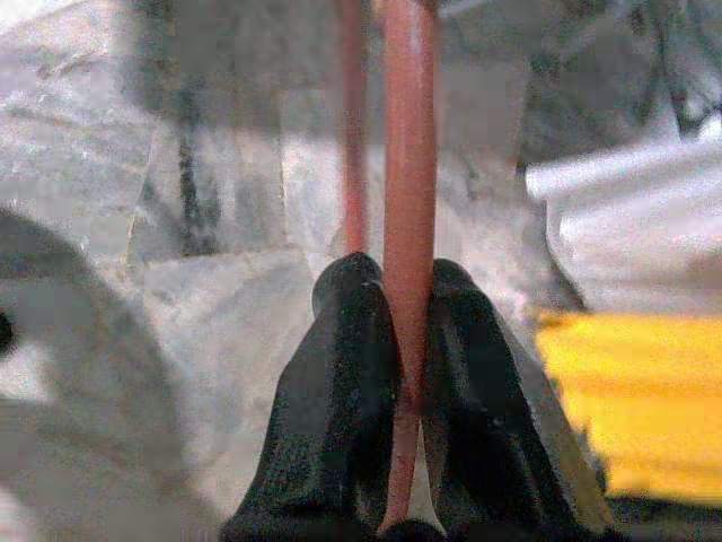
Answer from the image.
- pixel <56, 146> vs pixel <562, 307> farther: pixel <562, 307>
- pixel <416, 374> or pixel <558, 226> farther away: pixel <558, 226>
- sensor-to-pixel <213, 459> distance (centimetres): 67.9
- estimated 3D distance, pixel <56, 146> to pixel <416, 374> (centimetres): 70.8
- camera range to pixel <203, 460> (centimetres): 67.2
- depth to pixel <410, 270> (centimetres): 7.3
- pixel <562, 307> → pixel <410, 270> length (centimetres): 107.8
